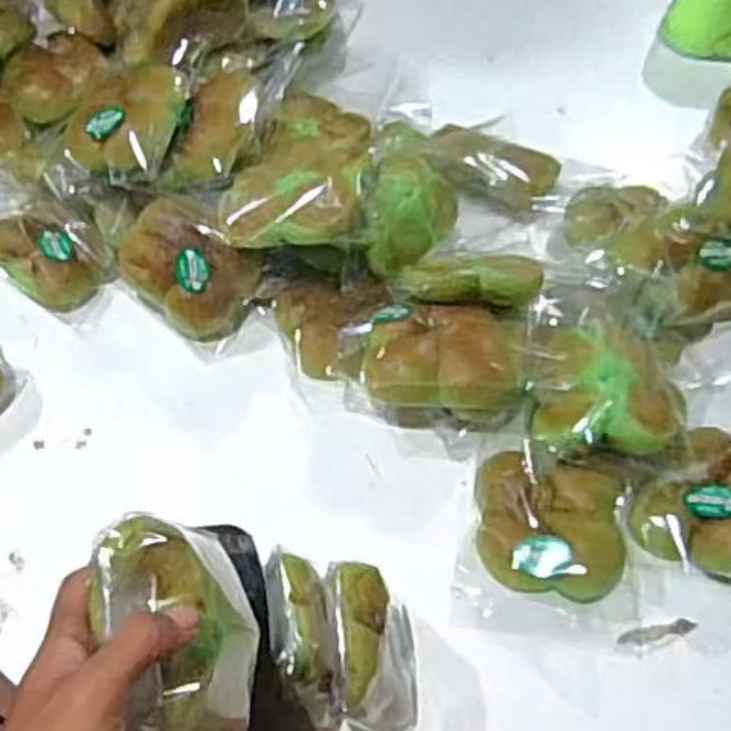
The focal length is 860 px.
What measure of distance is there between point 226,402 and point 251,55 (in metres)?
0.358

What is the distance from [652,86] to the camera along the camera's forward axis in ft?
3.479

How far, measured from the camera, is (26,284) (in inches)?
29.54

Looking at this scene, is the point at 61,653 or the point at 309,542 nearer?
the point at 61,653

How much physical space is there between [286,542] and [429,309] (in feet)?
0.729

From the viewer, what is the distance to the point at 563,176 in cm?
94.5

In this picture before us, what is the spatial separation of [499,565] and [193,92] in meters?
0.496

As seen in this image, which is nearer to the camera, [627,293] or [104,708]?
[104,708]

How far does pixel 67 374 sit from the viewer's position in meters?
0.725

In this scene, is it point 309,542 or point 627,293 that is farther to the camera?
point 627,293

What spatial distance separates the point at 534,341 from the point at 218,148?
0.314 meters

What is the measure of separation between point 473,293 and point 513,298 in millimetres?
36

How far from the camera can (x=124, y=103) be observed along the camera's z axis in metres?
0.766

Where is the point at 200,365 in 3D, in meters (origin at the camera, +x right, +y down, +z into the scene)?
(-0.151, 0.003, 0.750)

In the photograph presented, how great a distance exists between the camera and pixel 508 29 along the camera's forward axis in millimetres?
1143

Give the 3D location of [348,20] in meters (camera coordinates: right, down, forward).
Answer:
(-0.035, -0.391, 1.064)

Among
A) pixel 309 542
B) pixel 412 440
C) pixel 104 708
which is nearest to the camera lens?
pixel 104 708

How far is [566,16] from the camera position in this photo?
1152mm

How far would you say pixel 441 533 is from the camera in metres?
0.690

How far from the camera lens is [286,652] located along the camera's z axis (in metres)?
0.509

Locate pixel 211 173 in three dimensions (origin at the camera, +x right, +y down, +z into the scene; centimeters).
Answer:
(-14.1, -16.2, 75.5)

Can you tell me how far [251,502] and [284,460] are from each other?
0.163ft

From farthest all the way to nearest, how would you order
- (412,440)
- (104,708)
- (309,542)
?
(412,440)
(309,542)
(104,708)
